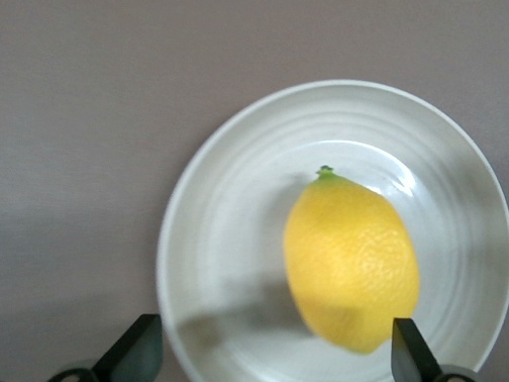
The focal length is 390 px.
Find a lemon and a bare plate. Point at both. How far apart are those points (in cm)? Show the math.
Lemon: pixel (351, 265), depth: about 17.0 cm
Bare plate: pixel (239, 338), depth: about 21.0 cm
Difference across the image: about 7.3 cm
Depth difference = 21.0 - 17.0 = 4.0 cm
Distance = sqrt(difference across the image^2 + depth difference^2) = sqrt(7.3^2 + 4.0^2) = 8.3 cm
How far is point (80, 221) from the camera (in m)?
0.208
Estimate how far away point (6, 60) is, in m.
0.202
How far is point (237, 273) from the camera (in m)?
0.213
